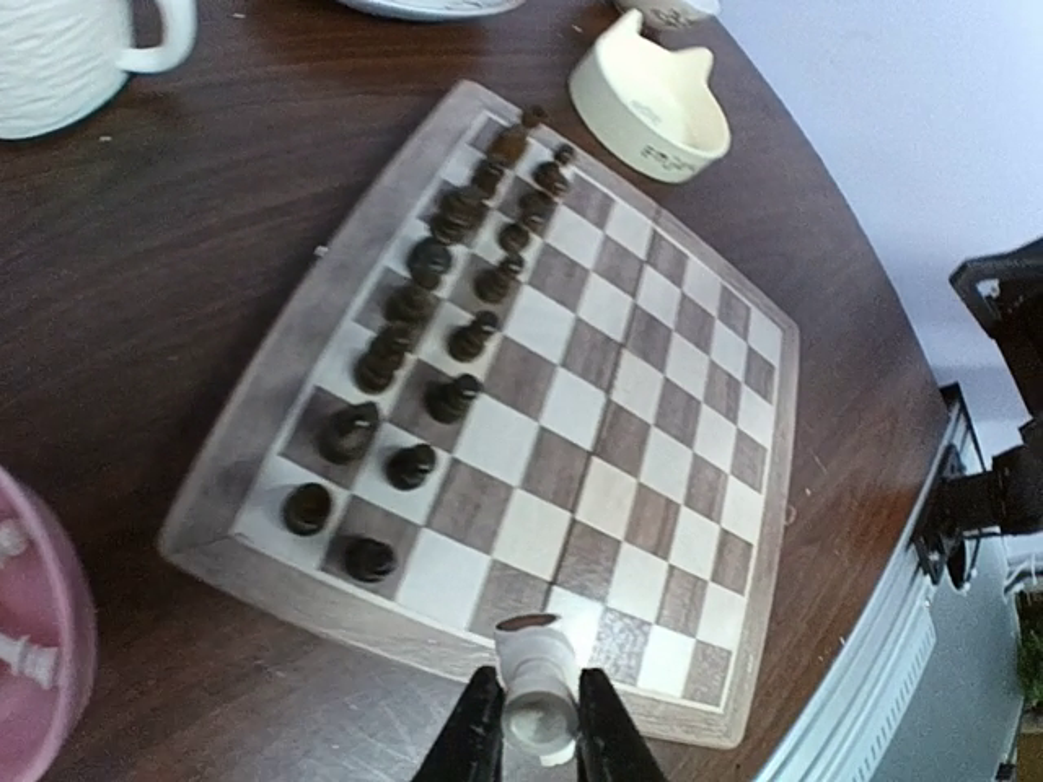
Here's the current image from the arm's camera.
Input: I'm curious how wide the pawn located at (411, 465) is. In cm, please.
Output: 1.5
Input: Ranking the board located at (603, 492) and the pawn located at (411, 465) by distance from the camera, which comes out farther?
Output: board
